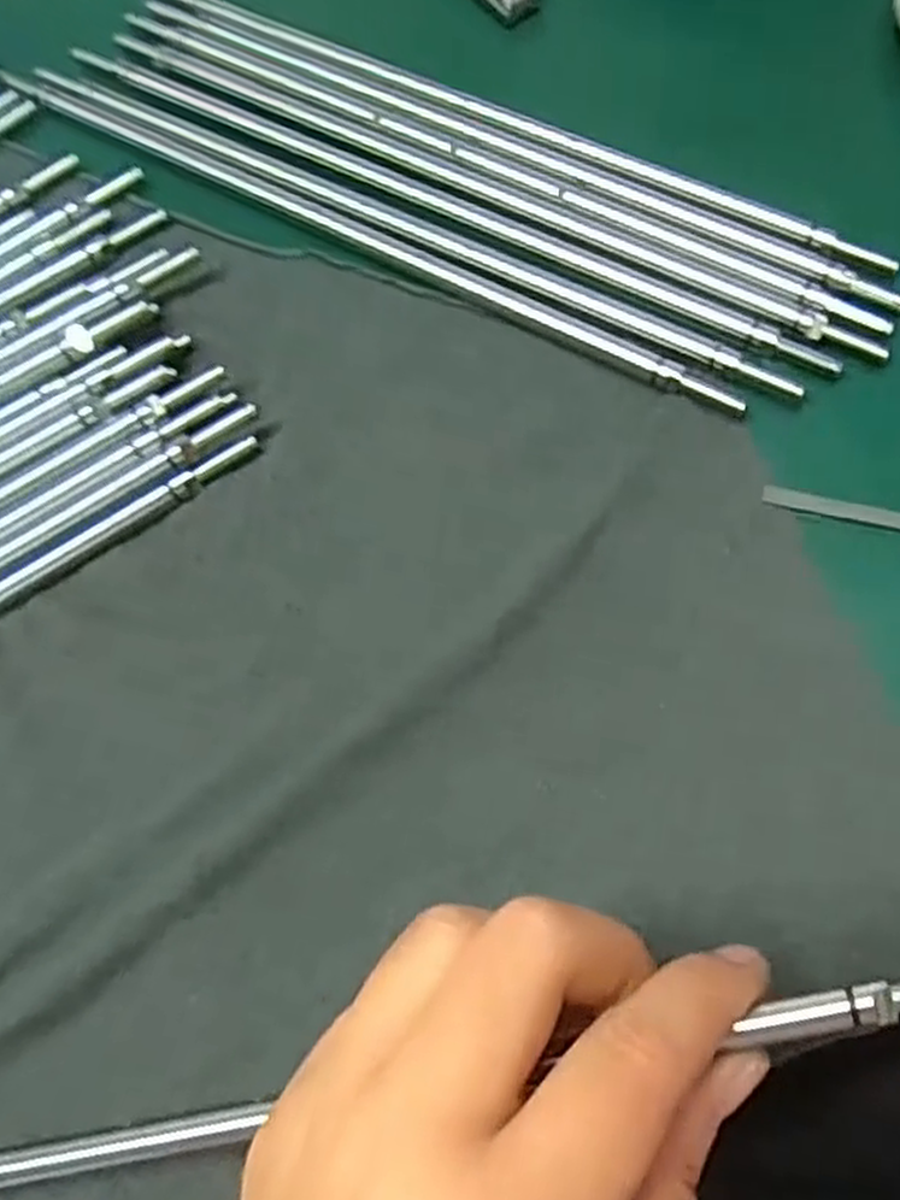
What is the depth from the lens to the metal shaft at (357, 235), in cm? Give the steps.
Edges: (38, 76), (747, 409)
Real size across the view ≈ 24.0 cm
Size in pixels = √((747 − 38)² + (409 − 76)²) = 783 px
Focal length ≈ 930 px
Distance from the camera = focal length × real size / size in pixels = 930 × 24.0 / 783 = 28.5 cm
